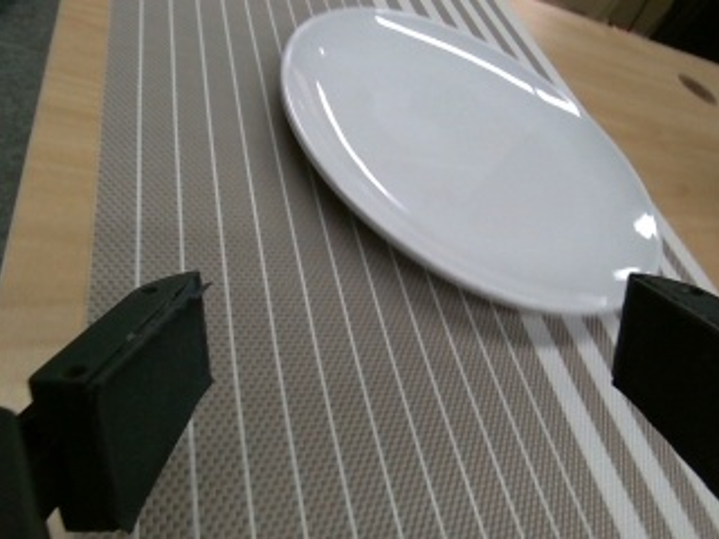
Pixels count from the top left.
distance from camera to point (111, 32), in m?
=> about 0.208 metres
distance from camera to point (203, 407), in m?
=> about 0.131 metres
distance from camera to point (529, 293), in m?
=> about 0.188 metres
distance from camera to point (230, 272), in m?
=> about 0.159 metres
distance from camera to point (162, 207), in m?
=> about 0.164 metres
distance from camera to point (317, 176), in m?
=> about 0.201 metres
